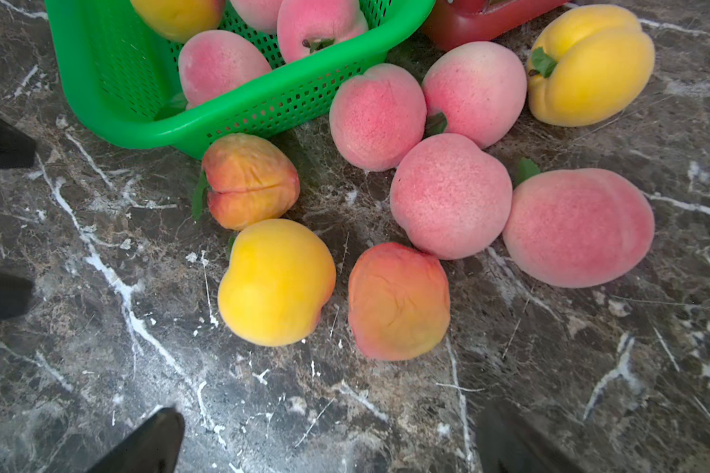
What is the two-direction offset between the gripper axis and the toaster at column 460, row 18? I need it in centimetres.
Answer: 10.2 cm right and 12.3 cm up.
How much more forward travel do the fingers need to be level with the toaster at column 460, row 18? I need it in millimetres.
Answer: 245 mm.
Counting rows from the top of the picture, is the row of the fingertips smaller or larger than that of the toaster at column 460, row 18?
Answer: Larger.
